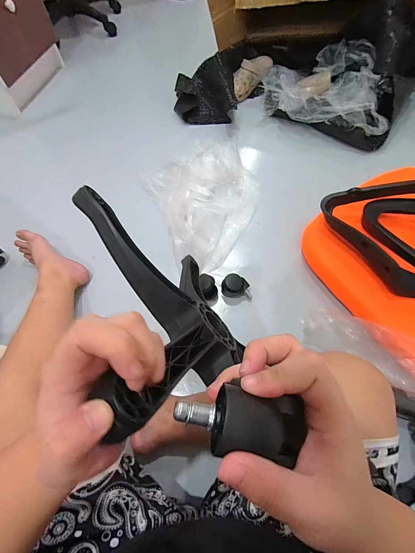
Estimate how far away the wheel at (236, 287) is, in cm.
66.1
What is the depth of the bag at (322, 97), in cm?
90.0
